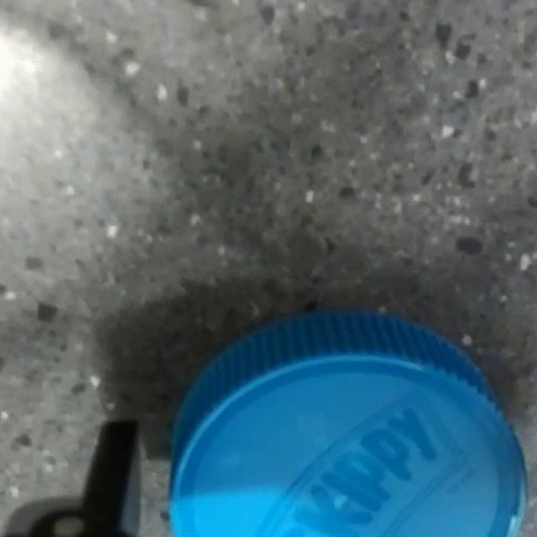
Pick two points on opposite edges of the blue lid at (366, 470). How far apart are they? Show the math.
Physical size ≈ 6.8 cm
Endpoints: (173, 470), (524, 470)
Apparent size = 524 - 173 = 351 px
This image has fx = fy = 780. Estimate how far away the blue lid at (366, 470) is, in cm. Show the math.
Distance = focal length · physical size / apparent size = 780 · 6.8 / 351 = 15.1 cm
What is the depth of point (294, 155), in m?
0.143
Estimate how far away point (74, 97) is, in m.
0.140
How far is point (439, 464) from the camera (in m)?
0.152
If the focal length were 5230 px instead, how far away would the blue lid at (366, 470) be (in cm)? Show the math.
Distance = focal length · physical size / apparent size = 5230 · 6.8 / 351 = 101.3 cm
